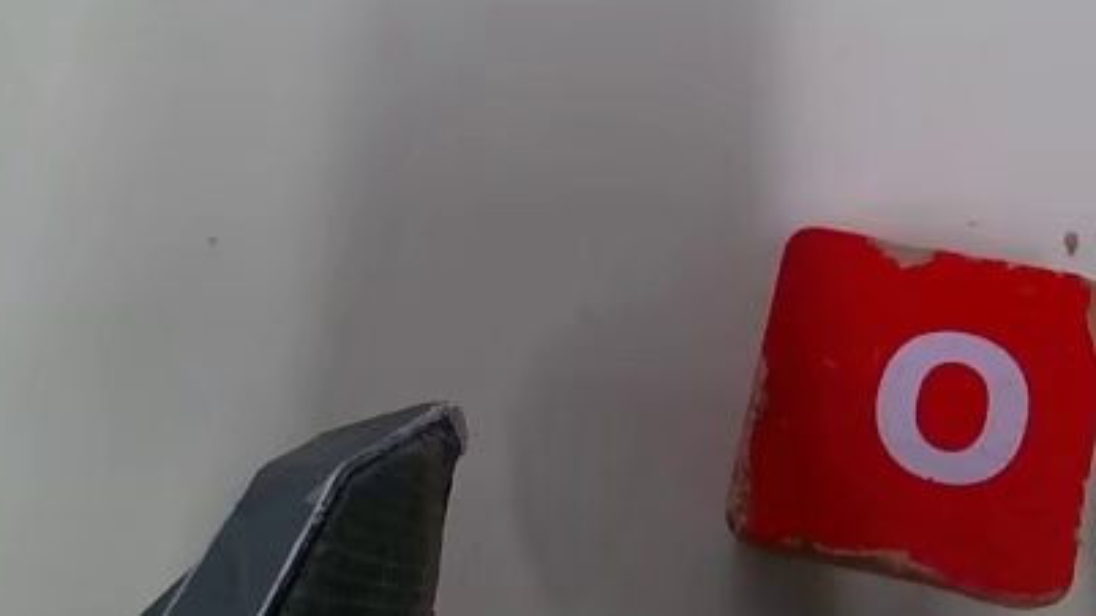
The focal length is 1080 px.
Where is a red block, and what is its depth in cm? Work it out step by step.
Pixel: (917, 442)
Endpoints: (757, 387), (1093, 449)
Size in pixels = sqrt((1093 - 757)^2 + (449 - 387)^2) = 342 px
Actual size ≈ 3.1 cm
Depth = focal length * actual size / size in pixels = 1080 * 3.1 / 342 = 9.8 cm
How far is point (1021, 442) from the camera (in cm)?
9.9
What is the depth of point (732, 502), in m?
0.104
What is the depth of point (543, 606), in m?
0.106
